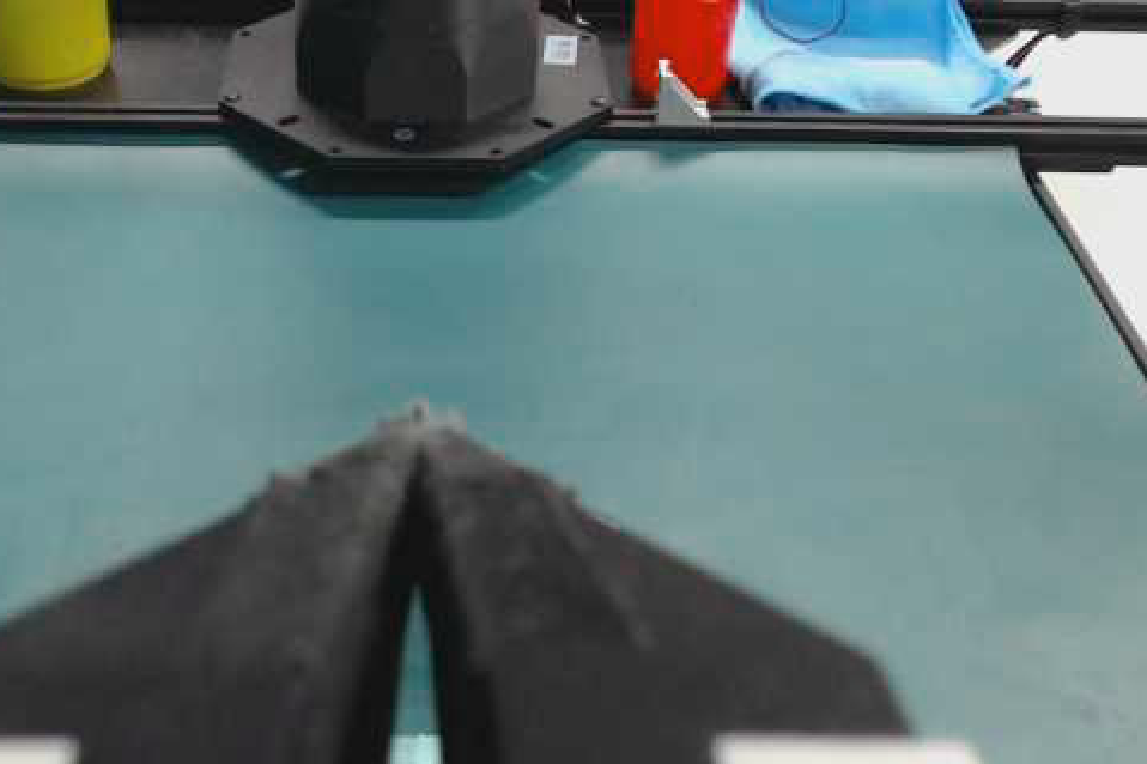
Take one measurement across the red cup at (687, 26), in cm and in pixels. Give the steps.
Actual span ≈ 5.7 cm
Opposite edges: (633, 26), (731, 26)
Apparent span = 731 − 633 = 98 px
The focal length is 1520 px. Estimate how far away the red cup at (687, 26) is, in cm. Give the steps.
Distance from the camera = focal length × actual span / apparent span = 1520 × 5.7 / 98 = 88.4 cm
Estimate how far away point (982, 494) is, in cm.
58.2
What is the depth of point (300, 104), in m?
0.84
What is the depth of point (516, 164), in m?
0.81
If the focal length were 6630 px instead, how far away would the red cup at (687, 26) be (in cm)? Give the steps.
Distance from the camera = focal length × actual span / apparent span = 6630 × 5.7 / 98 = 385.6 cm
